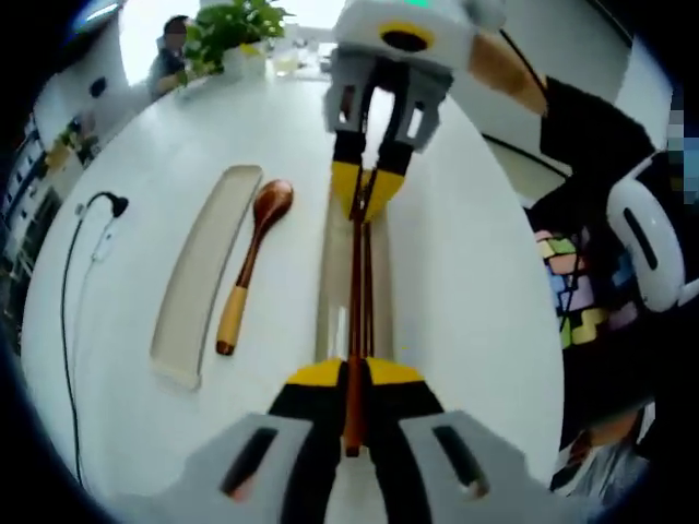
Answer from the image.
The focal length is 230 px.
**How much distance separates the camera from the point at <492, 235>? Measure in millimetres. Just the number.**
222

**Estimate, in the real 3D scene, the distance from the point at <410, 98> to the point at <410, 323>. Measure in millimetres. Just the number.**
161

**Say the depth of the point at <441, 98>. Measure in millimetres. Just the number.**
119

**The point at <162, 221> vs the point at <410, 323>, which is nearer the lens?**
point at <410, 323>

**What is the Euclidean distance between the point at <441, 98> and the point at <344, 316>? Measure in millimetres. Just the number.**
171

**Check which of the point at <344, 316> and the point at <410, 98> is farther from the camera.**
point at <344, 316>

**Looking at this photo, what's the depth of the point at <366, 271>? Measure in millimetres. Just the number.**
171

